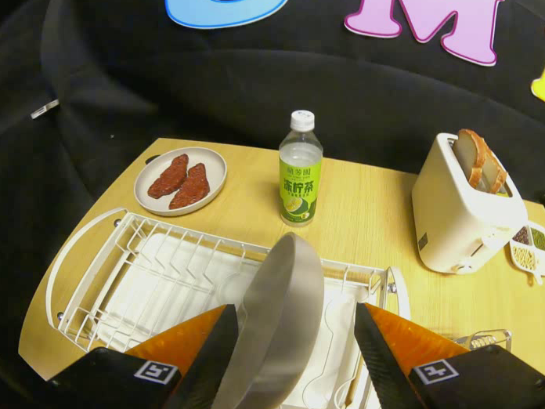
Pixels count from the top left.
<question>What's the green-labelled drink bottle's width? No need to be exact.</question>
<answer>5 cm</answer>
<question>Please give distance of the green-labelled drink bottle at pixel [300, 169] from the wooden table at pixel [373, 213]. No need to be exact.</question>
<answer>19 cm</answer>
<question>Depth-wise, which is further back, the wooden table or the white toaster?</question>
<answer>the wooden table</answer>
<question>What's the z-distance of the green-labelled drink bottle from the camera? No need to be exact.</question>
<answer>32 cm</answer>
